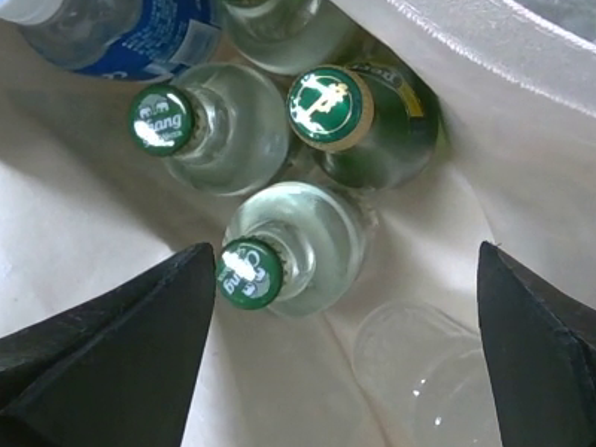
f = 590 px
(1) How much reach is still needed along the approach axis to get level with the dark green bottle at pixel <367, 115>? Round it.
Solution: Approx. 6 centimetres.
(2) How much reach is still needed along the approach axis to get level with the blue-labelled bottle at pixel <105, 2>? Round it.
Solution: Approx. 10 centimetres.
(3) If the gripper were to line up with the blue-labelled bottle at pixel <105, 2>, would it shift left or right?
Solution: Pretty sure it's left.
